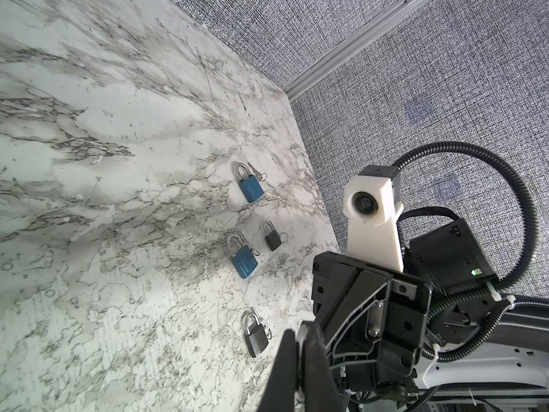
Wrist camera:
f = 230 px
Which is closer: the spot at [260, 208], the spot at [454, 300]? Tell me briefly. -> The spot at [454, 300].
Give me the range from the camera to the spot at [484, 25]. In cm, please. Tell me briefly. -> Roughly 55.9 cm from the viewpoint.
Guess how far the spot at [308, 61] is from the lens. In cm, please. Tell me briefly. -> Somewhere near 76.9 cm.
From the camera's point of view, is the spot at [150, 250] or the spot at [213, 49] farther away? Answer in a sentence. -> The spot at [213, 49] is the farther one.
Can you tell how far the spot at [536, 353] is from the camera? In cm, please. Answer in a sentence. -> The spot at [536, 353] sits about 28.5 cm away.
